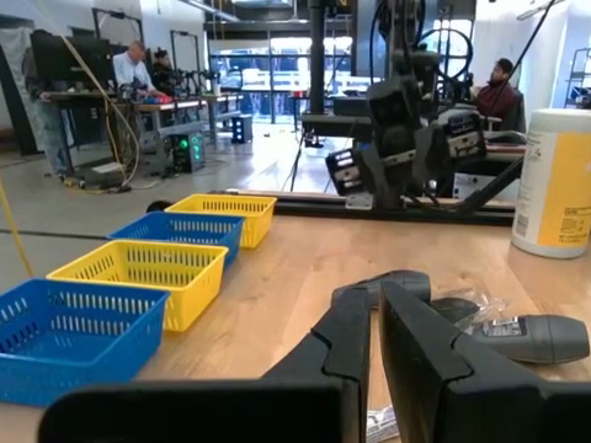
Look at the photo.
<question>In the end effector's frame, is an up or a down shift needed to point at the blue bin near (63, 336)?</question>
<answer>Down</answer>
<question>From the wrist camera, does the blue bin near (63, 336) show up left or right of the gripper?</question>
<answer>Left</answer>
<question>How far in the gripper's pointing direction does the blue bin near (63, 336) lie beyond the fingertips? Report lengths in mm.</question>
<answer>233 mm</answer>
